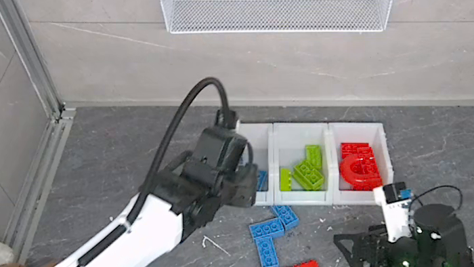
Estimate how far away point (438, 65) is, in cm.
118.1
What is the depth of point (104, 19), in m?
1.079
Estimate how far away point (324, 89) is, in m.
1.227
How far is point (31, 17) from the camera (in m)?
1.082
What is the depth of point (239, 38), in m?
1.112
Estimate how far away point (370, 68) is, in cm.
119.6
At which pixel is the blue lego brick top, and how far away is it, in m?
(289, 217), 1.006 m
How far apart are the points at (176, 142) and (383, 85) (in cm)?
52.7
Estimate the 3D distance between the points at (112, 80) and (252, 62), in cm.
34.8
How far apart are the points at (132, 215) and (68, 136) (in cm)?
72.1
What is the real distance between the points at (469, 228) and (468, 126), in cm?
29.4
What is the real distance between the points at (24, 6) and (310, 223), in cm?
76.6
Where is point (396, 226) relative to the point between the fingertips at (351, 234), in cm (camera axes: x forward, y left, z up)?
-8.9, -5.7, 2.8
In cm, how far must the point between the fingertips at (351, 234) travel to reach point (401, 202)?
13.3
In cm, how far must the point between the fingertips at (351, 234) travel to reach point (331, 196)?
14.0
